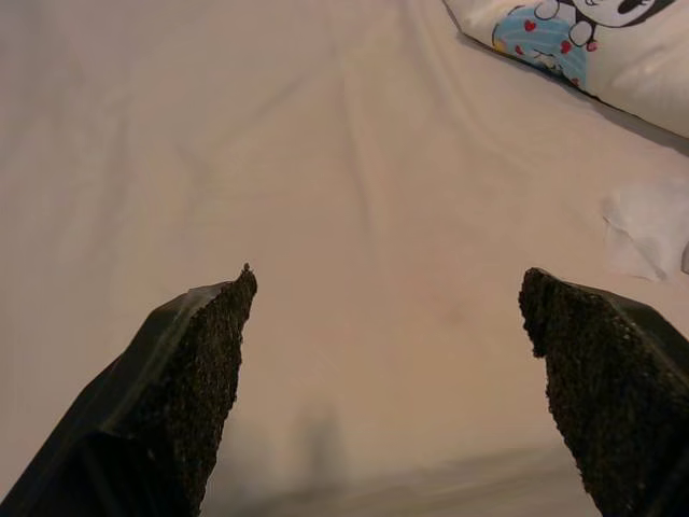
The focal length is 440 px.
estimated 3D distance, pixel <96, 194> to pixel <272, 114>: 22cm
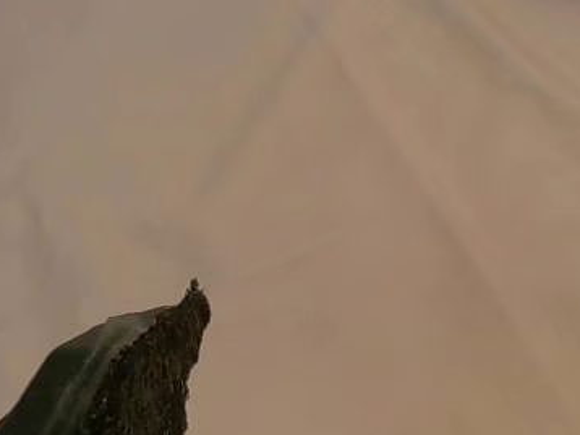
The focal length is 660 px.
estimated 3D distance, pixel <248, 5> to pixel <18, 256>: 32cm
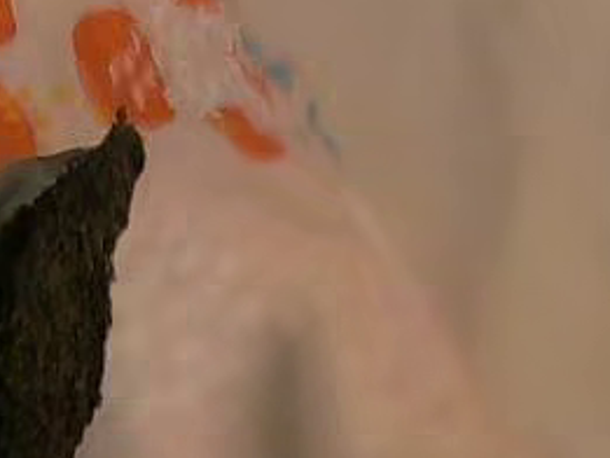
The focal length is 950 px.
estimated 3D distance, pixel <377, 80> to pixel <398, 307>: 15cm
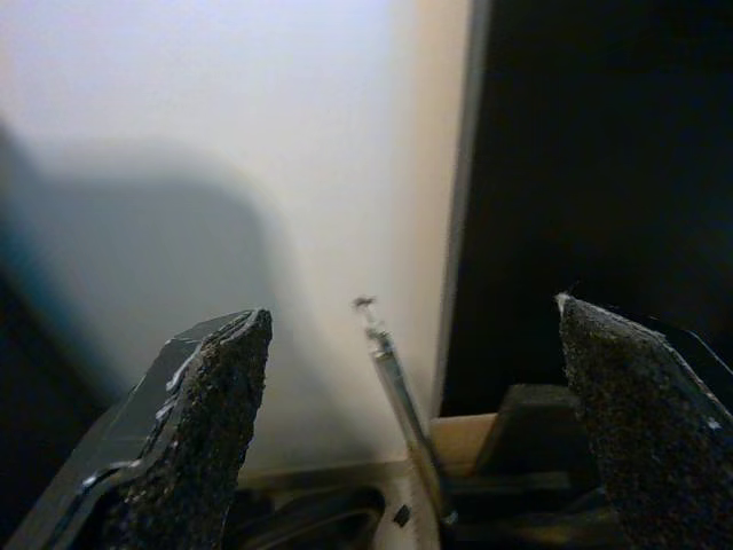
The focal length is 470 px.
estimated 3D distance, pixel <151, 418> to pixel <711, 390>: 8cm
